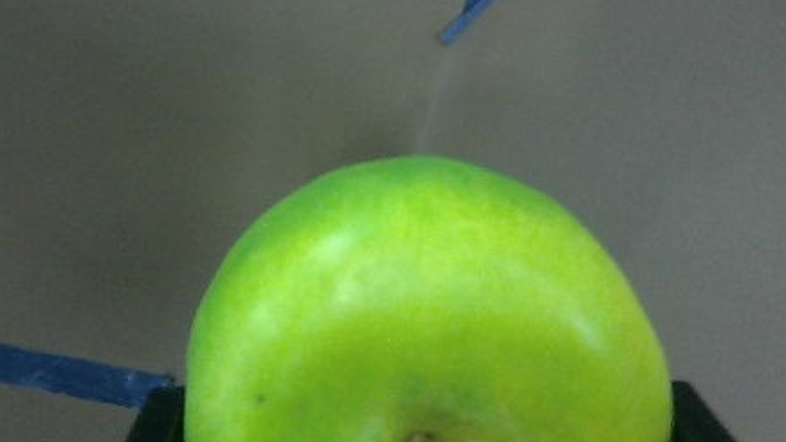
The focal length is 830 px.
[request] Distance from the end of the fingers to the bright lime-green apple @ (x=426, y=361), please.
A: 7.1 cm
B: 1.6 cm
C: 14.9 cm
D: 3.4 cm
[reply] D
